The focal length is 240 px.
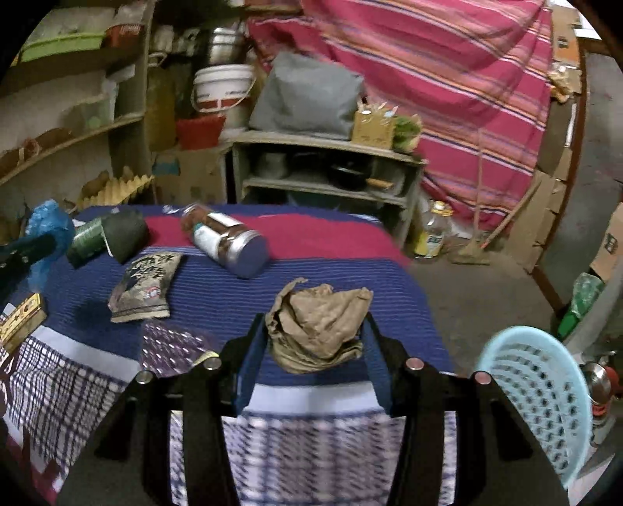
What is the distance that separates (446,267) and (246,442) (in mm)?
1307

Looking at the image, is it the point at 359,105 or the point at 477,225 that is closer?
the point at 359,105

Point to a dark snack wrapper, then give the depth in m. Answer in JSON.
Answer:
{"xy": [144, 286], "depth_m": 0.228}

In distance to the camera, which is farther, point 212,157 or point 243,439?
point 212,157

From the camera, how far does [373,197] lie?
0.935 m

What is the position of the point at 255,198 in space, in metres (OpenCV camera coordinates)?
(-0.262, -0.261, 1.056)

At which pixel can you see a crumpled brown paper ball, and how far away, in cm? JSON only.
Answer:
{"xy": [319, 323], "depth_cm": 10.5}

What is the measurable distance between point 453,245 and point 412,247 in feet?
1.088

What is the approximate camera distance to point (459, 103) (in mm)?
918

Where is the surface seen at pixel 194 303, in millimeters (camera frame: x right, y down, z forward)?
(-133, 55, 245)

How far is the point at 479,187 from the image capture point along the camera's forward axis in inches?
45.27

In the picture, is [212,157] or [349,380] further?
[212,157]

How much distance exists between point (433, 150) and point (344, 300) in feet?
4.381

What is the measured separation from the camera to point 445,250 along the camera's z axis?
1271 mm

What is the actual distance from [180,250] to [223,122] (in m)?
0.756

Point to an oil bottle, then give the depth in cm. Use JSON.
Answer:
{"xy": [430, 234], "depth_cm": 111.0}

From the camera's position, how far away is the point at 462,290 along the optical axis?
1.041 m

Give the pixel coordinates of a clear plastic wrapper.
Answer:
[171,346]

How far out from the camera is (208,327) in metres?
0.221

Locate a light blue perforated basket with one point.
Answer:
[545, 397]

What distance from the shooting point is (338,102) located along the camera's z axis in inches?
30.43

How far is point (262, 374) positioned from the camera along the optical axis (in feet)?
0.621

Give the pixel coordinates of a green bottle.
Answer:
[88, 238]
